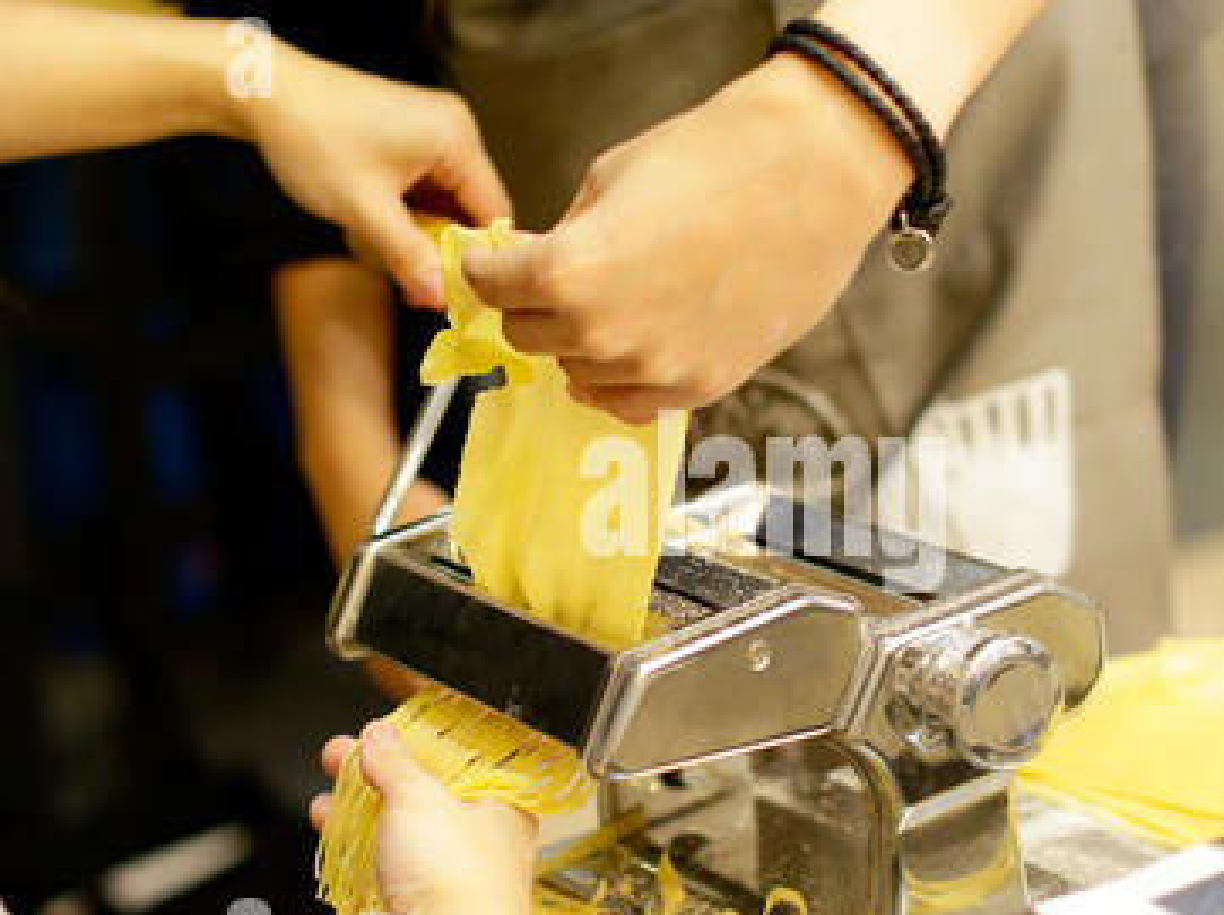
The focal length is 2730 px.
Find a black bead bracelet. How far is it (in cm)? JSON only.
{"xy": [896, 120], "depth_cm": 84.1}
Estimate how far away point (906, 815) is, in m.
0.869
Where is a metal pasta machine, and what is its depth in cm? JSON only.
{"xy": [771, 699], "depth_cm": 83.5}
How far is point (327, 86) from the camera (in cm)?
102.4
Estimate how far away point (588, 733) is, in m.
0.812
